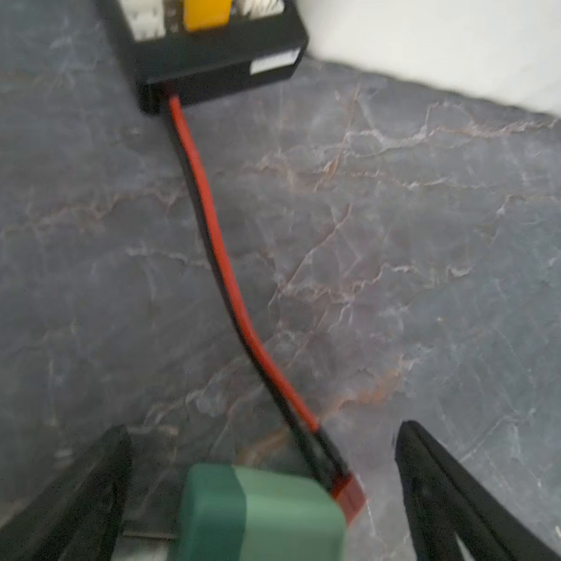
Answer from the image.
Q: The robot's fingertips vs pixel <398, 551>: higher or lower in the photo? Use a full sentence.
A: The robot's fingertips are higher in the photo.
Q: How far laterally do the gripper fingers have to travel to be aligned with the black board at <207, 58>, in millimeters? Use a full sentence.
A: For the fingers to line up with the black board at <207, 58>, the hand should shift 19 millimeters to the left.
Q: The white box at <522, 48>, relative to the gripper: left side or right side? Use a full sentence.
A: Compared with the jaws, the white box at <522, 48> is off to the right.
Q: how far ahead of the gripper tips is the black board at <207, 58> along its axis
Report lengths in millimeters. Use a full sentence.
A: The approach-axis offset between the TCP and the black board at <207, 58> is 65 millimeters.
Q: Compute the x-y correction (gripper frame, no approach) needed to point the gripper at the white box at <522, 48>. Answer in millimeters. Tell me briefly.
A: It's 103 millimeters to the right and 106 millimeters up.
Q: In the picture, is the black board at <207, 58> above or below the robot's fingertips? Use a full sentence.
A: In the picture, the black board at <207, 58> is above the robot's fingertips.
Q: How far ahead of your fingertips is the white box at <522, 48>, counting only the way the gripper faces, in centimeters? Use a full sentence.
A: In the gripper's forward direction, the gap from the tips to the white box at <522, 48> measures 8.6 centimeters.
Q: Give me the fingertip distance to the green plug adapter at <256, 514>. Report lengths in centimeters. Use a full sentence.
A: The green plug adapter at <256, 514> is located 1.5 centimeters from the end effector's fingertips.
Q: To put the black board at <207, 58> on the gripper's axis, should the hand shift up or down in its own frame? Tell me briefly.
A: Move up.
